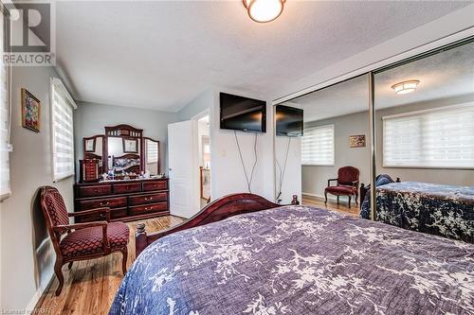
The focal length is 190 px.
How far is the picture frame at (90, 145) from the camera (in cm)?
372.9
